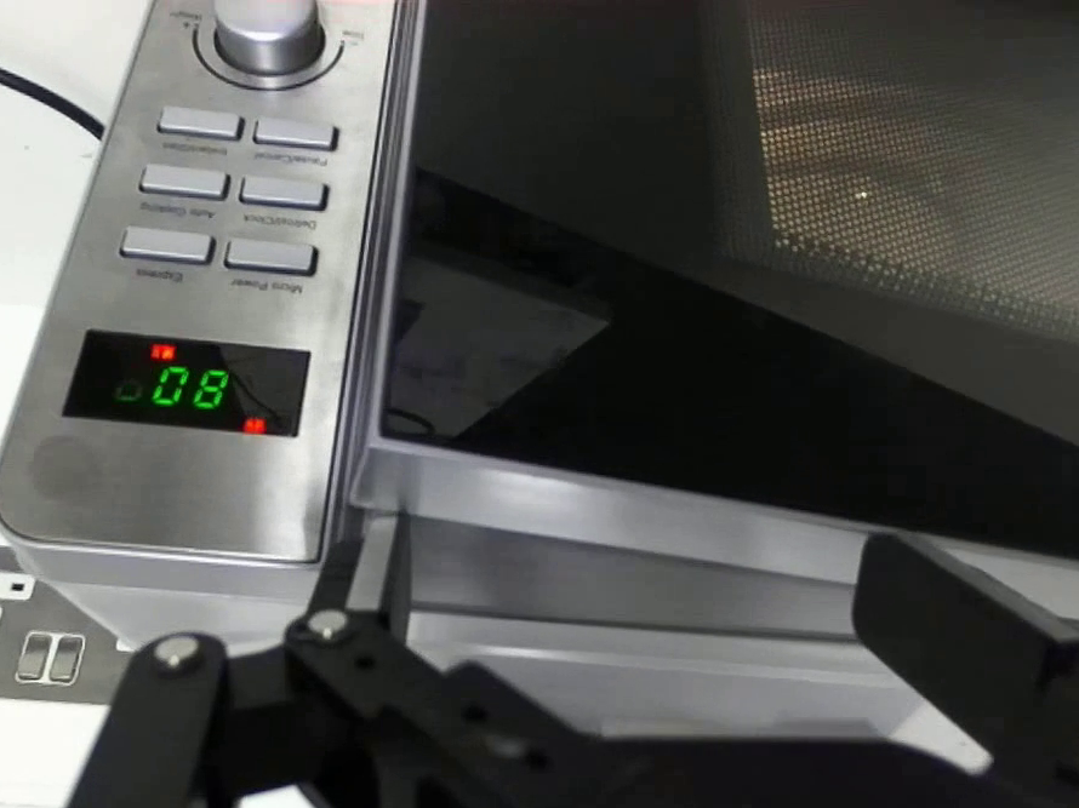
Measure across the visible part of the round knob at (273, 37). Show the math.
True size ≈ 3.2 cm
Edges: (216, 37), (324, 37)
Size in the image = 324 − 216 = 108 px
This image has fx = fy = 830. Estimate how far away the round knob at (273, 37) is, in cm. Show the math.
Depth = focal length × true size ÷ size in the image = 830 × 3.2 ÷ 108 = 24.6 cm
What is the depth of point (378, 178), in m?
0.24
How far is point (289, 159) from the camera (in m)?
0.24
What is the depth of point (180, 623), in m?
0.23
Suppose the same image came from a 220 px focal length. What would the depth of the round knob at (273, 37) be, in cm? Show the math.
Depth = focal length × true size ÷ size in the image = 220 × 3.2 ÷ 108 = 6.5 cm
